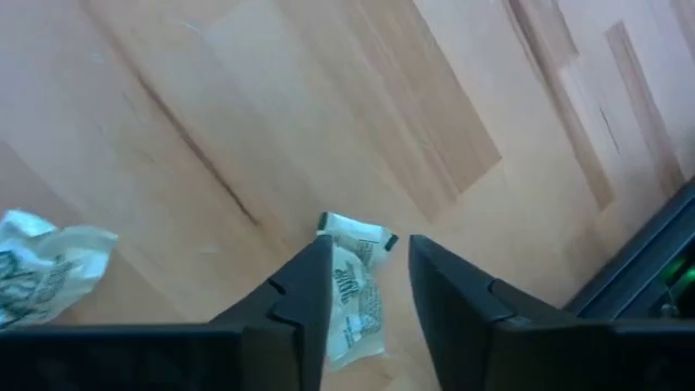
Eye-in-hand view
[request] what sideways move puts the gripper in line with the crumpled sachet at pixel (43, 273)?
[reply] About 0.093 meters left, I think.
